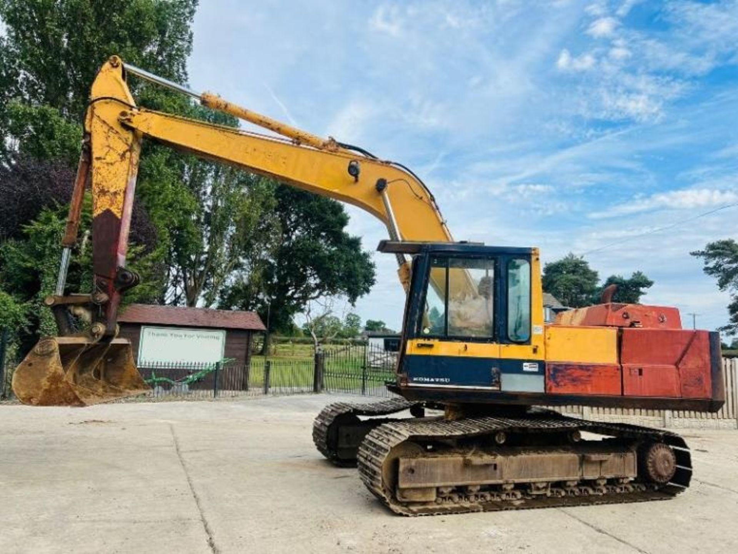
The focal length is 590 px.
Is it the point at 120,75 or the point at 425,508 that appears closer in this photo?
the point at 425,508

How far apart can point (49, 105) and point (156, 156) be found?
445 centimetres

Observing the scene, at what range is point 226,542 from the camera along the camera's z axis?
184 inches

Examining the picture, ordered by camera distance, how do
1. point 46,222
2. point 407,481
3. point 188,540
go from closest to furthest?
point 188,540
point 407,481
point 46,222

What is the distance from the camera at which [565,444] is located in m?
6.68

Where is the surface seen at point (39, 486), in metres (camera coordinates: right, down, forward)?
(-3.52, 2.24, 6.29)

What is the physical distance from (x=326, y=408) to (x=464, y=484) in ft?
9.64

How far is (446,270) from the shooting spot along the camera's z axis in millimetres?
6340

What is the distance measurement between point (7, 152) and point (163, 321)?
11131 millimetres

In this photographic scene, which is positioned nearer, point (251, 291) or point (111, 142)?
point (111, 142)

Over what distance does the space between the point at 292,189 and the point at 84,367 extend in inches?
1491

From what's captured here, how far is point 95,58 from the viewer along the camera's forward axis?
78.8 ft

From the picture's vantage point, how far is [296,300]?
146ft

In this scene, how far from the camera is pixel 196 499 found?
595cm

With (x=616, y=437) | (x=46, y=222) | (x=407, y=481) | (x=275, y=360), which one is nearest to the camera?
(x=407, y=481)

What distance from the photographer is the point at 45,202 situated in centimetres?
2038

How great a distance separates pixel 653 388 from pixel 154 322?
16.3 meters

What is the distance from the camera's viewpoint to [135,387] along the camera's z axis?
23.8 feet

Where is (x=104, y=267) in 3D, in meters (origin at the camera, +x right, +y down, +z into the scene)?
(-3.05, -0.11, 6.77)

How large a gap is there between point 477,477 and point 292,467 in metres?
2.81

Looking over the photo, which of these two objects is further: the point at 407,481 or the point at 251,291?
the point at 251,291

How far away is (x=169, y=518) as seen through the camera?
208 inches

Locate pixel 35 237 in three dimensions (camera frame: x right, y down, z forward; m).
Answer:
(-10.40, -1.23, 18.30)
